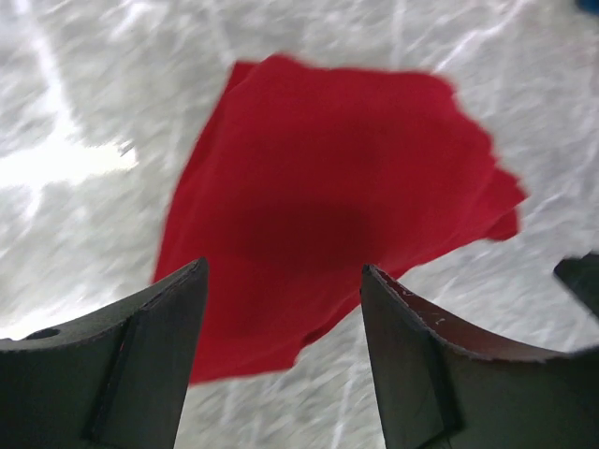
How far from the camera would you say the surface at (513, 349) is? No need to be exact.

around 0.07 meters

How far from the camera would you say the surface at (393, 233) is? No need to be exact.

around 0.22 meters

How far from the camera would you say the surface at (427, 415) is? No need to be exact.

around 0.07 meters

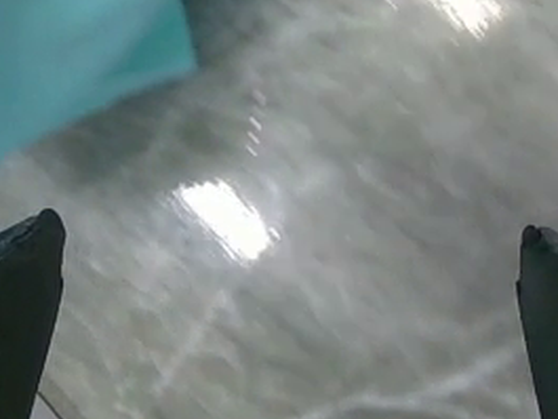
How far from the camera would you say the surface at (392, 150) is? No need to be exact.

around 0.26 meters

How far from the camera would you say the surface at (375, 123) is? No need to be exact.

around 0.26 meters

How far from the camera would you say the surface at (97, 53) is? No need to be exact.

around 0.20 meters

